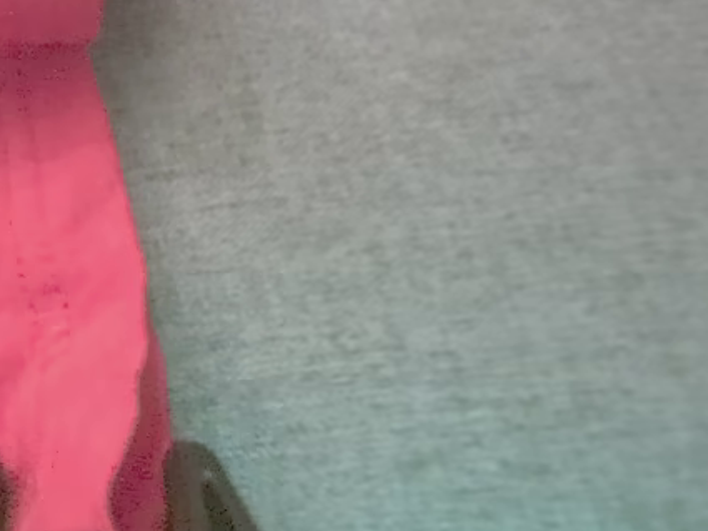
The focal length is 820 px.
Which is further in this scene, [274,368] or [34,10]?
[34,10]

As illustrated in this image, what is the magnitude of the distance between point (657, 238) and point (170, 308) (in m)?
0.064

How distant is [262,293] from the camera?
114 mm

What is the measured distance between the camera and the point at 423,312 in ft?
0.378

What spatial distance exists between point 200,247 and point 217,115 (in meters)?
0.027

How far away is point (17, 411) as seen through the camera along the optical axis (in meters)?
0.101

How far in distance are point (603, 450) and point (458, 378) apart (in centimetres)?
1.8

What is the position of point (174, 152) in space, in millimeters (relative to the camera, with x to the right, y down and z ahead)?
(-27, -18, 129)

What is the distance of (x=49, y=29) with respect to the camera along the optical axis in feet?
0.432

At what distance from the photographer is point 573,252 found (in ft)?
0.407

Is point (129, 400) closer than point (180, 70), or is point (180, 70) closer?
point (129, 400)

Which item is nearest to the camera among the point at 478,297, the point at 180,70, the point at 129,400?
the point at 129,400

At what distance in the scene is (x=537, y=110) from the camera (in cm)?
14.0

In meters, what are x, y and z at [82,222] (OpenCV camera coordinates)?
(-0.039, -0.007, 0.120)

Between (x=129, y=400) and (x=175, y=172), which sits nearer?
(x=129, y=400)

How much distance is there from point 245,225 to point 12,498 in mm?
51

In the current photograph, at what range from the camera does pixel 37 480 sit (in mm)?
91

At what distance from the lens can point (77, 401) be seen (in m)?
0.099

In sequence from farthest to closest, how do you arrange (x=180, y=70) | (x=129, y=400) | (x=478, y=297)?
(x=180, y=70) > (x=478, y=297) > (x=129, y=400)

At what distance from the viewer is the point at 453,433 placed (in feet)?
0.346

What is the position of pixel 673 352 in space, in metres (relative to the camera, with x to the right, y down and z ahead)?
(0.037, 0.011, 0.116)

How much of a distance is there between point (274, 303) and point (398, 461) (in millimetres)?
27

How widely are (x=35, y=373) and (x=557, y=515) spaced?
65 millimetres
